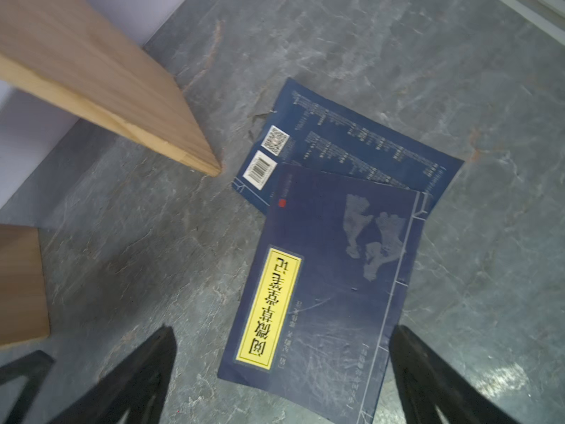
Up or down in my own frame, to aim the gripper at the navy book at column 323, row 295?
down
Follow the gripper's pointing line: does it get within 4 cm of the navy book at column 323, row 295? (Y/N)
N.
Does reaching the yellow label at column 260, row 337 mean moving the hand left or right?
left
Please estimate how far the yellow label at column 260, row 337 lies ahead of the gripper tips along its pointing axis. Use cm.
7.4
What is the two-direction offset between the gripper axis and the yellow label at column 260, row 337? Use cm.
1.7 left / 10.2 down
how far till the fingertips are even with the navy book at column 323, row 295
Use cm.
8.7
